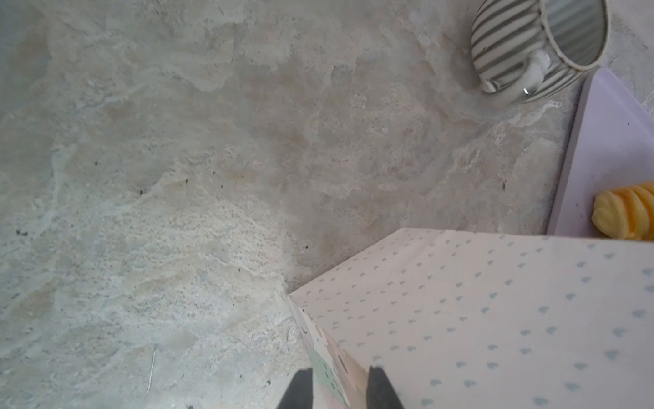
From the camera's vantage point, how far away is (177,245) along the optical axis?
0.19 m

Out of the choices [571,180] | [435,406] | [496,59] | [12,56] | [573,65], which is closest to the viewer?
[435,406]

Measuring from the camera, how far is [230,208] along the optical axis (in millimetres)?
206

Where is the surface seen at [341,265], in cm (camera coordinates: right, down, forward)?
(1.1, 4.3, 22.8)

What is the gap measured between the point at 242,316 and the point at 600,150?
0.43 m

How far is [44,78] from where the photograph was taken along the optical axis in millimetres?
174

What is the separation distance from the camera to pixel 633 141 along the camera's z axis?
0.38 meters

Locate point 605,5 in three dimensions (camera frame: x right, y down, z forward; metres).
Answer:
(0.228, -0.152, 0.238)

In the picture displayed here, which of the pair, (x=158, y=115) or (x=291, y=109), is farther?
(x=291, y=109)

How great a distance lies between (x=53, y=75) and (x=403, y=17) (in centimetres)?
24.5

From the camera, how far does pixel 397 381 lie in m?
0.09

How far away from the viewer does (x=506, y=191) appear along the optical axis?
0.30 m

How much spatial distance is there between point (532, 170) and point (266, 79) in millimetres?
281

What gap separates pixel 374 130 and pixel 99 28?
0.604 feet

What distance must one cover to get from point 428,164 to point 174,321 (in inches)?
8.62

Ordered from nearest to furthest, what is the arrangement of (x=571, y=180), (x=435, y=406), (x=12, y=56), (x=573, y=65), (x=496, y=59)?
1. (x=435, y=406)
2. (x=12, y=56)
3. (x=573, y=65)
4. (x=496, y=59)
5. (x=571, y=180)

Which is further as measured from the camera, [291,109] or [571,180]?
[571,180]

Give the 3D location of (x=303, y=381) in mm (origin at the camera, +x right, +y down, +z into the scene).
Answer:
(-6, 47, 88)

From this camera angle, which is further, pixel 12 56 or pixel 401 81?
pixel 401 81

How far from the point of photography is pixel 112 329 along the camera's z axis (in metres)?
0.18

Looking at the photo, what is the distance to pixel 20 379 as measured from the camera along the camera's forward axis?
0.549ft

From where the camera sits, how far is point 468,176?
0.28m

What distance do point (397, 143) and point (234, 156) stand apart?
130 millimetres
